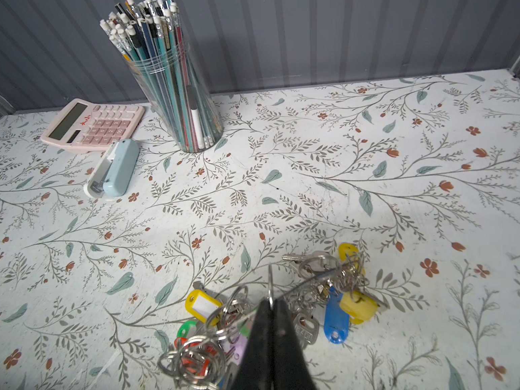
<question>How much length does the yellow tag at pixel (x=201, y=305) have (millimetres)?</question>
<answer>~33mm</answer>
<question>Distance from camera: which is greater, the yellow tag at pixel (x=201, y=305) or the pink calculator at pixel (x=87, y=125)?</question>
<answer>The pink calculator</answer>
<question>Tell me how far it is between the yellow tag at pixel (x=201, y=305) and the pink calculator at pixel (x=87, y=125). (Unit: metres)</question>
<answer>~0.41m</answer>
